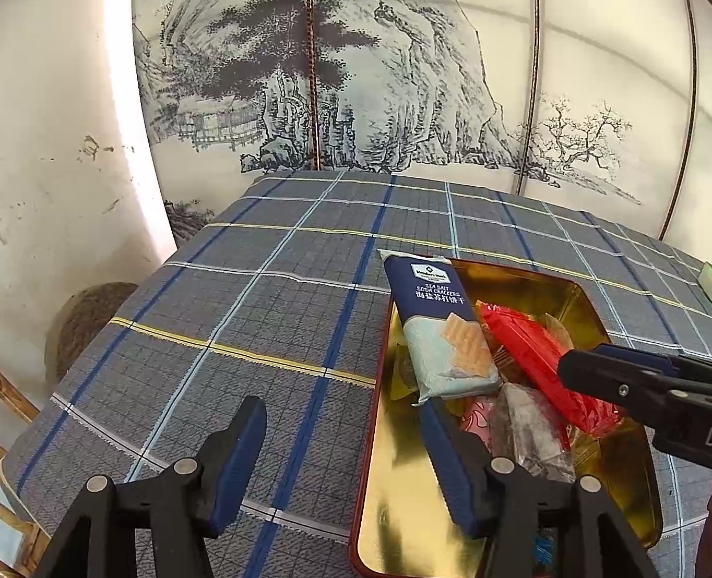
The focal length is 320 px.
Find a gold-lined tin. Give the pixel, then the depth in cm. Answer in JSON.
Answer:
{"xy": [399, 540], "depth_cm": 13.4}

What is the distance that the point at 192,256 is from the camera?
0.365 metres

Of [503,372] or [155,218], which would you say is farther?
[155,218]

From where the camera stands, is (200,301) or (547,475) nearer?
(547,475)

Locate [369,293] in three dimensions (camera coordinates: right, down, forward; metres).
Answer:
(0.013, 0.005, 0.305)

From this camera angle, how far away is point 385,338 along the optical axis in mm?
189

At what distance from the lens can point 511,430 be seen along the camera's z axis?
0.423 feet

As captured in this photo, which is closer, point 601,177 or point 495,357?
point 495,357

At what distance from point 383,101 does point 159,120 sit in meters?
0.585

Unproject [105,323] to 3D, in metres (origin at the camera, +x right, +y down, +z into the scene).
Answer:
(-0.625, 0.068, 0.622)

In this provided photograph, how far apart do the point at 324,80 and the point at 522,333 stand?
0.674 m

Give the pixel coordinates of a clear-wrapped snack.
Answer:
(529, 425)

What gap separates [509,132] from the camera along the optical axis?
621mm

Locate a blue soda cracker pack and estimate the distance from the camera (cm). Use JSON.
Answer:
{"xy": [435, 321], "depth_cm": 19.2}

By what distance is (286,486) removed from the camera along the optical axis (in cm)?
15.8

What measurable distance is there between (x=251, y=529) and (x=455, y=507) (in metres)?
0.131

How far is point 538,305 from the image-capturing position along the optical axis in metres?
0.270

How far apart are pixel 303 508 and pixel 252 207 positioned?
0.447m

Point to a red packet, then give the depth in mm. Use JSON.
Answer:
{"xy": [529, 352], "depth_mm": 163}

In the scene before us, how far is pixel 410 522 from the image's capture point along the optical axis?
0.467 feet

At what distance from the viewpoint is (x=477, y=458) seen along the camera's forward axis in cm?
7.5
